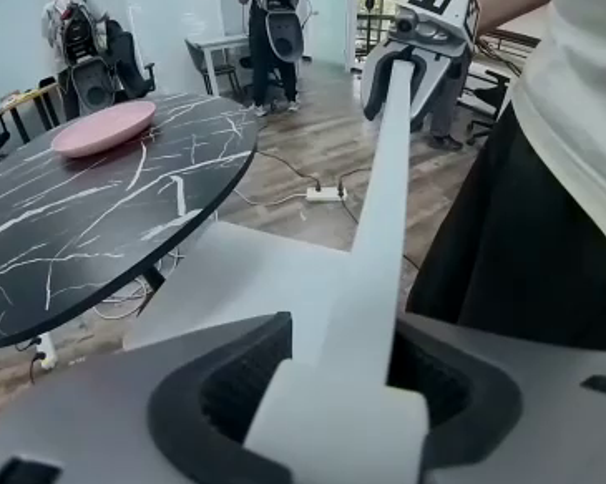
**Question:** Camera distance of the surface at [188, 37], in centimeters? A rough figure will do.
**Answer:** 230cm.

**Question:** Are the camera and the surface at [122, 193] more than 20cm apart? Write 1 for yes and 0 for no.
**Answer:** 1

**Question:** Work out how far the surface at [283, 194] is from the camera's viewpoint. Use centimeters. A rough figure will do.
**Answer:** 144cm.

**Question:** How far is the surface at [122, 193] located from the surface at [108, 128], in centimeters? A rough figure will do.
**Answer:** 29cm.

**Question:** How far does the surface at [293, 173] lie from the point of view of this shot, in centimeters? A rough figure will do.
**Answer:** 159cm.

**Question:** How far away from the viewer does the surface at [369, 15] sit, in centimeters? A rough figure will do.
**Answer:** 264cm.

